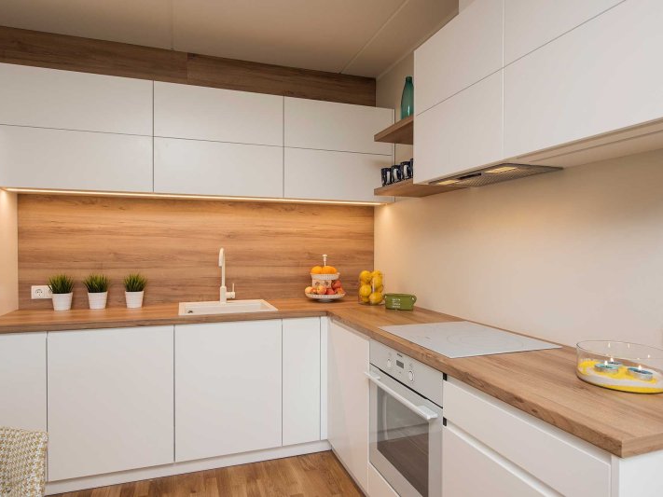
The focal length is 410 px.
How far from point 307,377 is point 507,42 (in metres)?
1.95

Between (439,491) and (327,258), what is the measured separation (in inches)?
73.9

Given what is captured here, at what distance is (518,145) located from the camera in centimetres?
141

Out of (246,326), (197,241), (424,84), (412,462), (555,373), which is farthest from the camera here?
(197,241)

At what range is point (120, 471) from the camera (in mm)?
2150

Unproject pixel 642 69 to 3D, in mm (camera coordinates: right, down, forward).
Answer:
(765, -440, 1039)

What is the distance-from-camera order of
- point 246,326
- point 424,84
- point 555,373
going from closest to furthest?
1. point 555,373
2. point 424,84
3. point 246,326

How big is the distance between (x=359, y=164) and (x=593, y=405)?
207 centimetres

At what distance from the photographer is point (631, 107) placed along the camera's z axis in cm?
106

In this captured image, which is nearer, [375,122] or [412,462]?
[412,462]

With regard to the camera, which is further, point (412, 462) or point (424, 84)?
point (424, 84)

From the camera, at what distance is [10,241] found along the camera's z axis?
2319mm

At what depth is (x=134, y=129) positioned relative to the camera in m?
2.32

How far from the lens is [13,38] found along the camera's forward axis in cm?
237

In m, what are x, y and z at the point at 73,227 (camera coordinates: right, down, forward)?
(-1.59, -0.13, 2.50)

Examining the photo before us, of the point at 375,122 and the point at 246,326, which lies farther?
the point at 375,122

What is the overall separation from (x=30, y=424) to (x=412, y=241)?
7.60 feet

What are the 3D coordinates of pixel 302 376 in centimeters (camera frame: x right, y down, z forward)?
(-17, 76, 246)

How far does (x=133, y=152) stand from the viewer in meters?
2.32

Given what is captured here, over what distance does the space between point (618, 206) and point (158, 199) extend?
2.45 m

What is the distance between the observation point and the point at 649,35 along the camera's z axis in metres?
1.02

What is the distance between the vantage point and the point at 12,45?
2.37 m

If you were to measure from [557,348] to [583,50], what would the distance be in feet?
3.40
